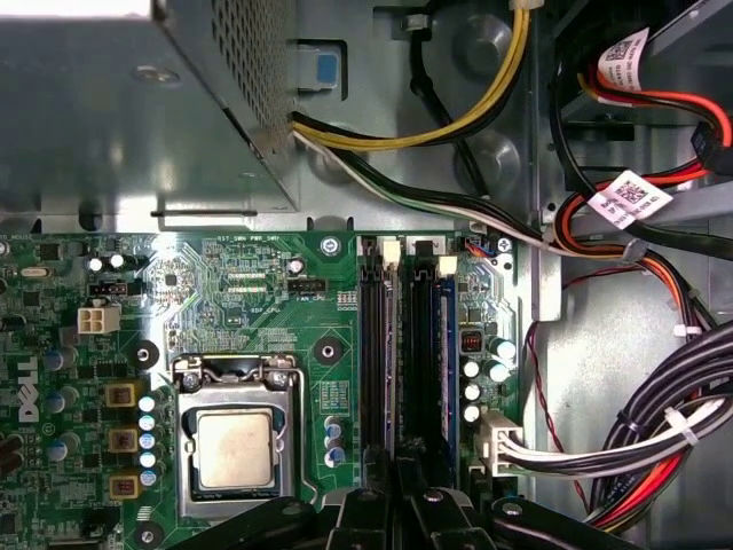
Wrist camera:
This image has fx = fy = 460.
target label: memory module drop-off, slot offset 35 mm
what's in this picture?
The inside of an open desktop PC, with a green motherboard, a bare processor, memory slots, a grey metal box and bundles of cables, and a black gripper at the bottom edge.
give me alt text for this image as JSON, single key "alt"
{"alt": "Top-down view into an open computer case with a green circuit board, coloured cables and a black gripper reaching in from the bottom"}
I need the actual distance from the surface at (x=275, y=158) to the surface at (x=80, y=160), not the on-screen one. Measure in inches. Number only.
1.9
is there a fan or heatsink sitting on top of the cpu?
No, it's bare.
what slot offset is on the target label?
35 mm
